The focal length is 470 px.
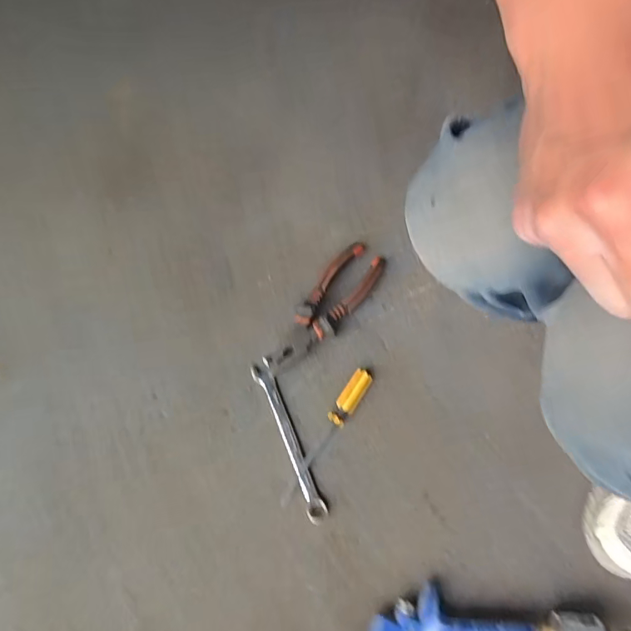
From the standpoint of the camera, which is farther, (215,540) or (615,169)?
(215,540)

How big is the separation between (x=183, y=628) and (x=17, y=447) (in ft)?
0.859

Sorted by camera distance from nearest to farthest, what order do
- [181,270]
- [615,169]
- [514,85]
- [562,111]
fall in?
1. [615,169]
2. [562,111]
3. [181,270]
4. [514,85]

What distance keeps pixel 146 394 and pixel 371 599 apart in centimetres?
32.8

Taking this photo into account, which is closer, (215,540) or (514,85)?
(215,540)

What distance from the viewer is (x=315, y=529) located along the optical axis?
0.503m

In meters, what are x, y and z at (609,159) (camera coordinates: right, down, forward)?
(0.086, -0.045, 0.133)

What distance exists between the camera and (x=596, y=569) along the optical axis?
1.589 ft

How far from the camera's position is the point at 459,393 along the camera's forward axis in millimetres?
551

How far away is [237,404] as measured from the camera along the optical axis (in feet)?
1.789

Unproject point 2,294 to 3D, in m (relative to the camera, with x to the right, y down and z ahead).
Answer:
(-0.386, -0.027, 0.593)

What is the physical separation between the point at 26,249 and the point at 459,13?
2.354ft

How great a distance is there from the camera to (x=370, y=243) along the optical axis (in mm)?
605

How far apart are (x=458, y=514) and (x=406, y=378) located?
0.506ft

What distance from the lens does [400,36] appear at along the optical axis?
2.251 feet

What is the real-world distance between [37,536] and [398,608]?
377 mm

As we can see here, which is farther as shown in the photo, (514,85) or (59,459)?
(514,85)

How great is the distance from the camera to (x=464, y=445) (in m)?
0.534

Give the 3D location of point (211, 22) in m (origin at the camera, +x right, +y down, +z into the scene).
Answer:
(-0.177, -0.496, 0.791)

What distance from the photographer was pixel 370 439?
527 millimetres

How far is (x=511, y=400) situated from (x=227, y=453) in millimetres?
332

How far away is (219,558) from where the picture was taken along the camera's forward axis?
49.7 centimetres

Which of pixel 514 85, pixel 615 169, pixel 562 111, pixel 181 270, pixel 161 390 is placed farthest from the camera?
pixel 514 85
